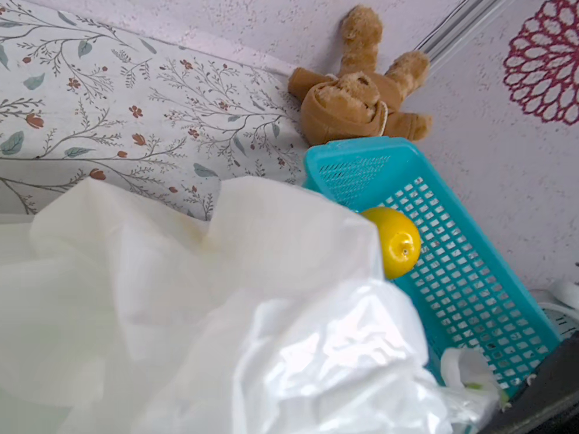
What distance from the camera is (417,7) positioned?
764mm

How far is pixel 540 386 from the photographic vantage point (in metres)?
0.222

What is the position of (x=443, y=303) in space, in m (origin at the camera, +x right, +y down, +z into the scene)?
(0.191, 0.106, 0.571)

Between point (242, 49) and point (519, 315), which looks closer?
point (519, 315)

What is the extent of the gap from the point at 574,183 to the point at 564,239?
0.084 metres

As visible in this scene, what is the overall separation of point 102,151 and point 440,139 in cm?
72.0

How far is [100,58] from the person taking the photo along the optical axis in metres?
0.410

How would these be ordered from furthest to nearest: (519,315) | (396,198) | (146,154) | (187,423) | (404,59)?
1. (404,59)
2. (396,198)
3. (519,315)
4. (146,154)
5. (187,423)

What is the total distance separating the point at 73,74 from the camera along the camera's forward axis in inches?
14.64

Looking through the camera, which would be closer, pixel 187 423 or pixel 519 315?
pixel 187 423

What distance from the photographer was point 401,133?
0.646m

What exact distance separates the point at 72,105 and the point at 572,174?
75.7cm

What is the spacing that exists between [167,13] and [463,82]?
59.3 cm

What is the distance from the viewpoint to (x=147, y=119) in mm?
409

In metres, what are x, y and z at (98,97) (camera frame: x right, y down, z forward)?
(-0.201, -0.118, 0.379)

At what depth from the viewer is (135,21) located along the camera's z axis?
0.503 m

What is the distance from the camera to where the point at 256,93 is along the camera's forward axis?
0.590m

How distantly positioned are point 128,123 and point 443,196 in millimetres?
405

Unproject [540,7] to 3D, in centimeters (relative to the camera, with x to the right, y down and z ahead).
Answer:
(40.2, -32.6, 77.3)

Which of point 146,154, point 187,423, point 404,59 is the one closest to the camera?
point 187,423

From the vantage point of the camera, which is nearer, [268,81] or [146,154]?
[146,154]

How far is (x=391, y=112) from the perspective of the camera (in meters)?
0.652
